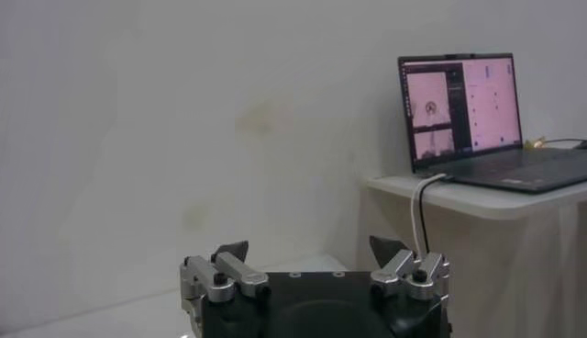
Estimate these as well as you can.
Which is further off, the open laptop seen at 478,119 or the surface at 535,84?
The surface at 535,84, it's more distant.
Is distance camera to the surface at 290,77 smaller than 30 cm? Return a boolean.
False
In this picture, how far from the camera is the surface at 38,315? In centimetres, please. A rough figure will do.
Its depth is about 54 cm.
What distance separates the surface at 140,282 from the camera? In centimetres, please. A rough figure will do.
Somewhere near 59 cm.
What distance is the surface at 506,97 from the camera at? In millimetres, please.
Its depth is about 761 mm.
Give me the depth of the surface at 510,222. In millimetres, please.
I'd say 873 mm.
